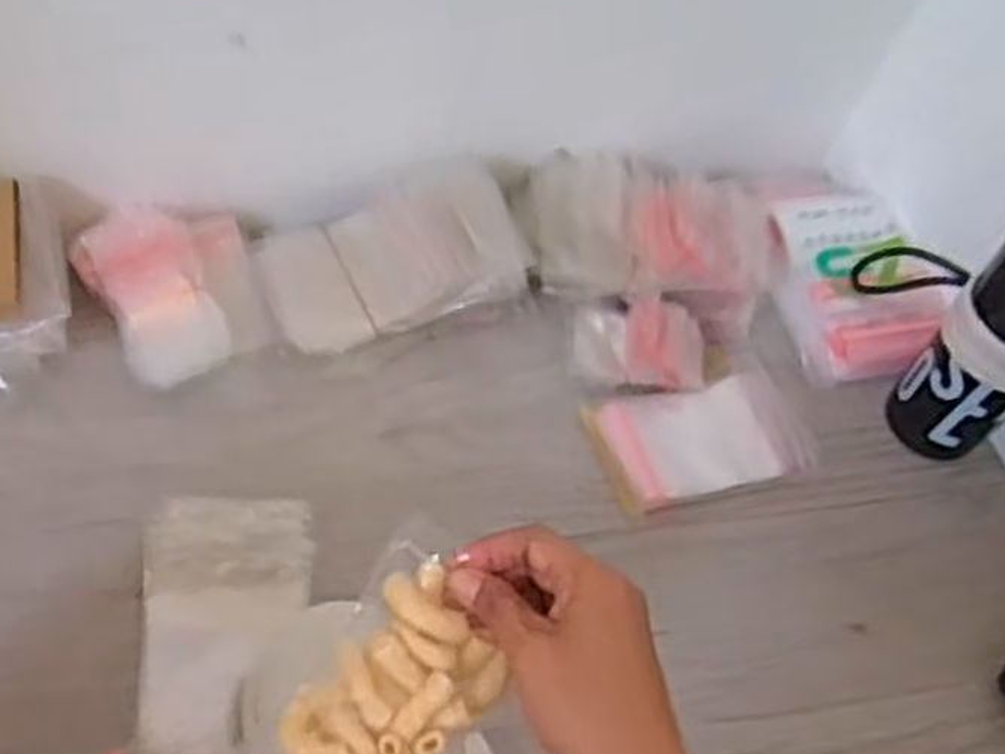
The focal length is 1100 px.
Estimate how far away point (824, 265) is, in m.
0.87
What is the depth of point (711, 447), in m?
0.81
